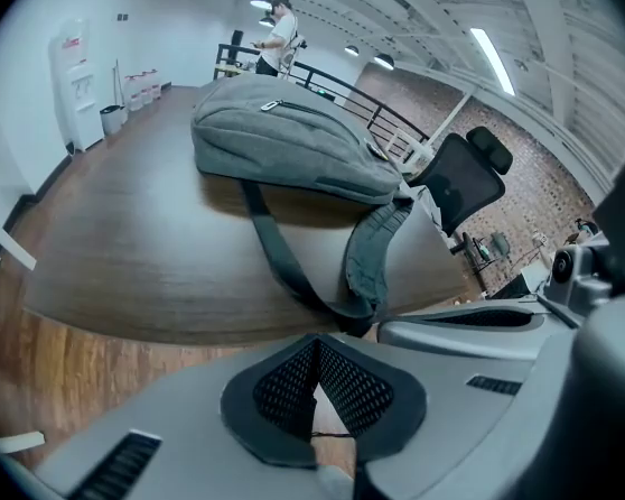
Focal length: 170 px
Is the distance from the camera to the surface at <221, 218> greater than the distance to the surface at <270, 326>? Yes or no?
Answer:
yes
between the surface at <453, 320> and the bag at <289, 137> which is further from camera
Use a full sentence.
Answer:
As for the surface at <453, 320> and the bag at <289, 137>, the farther away is the bag at <289, 137>.
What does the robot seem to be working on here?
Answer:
It seems to be about to handle the grey backpack on the table.
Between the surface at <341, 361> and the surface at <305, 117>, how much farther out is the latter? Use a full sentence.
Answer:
From the camera, the surface at <305, 117> is more distant than the surface at <341, 361> by 5.6 inches.
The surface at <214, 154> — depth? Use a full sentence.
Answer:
The surface at <214, 154> sits 7.9 inches from the camera.
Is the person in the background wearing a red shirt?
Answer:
No, the person's shirt is white.
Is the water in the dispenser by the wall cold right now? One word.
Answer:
Unknown
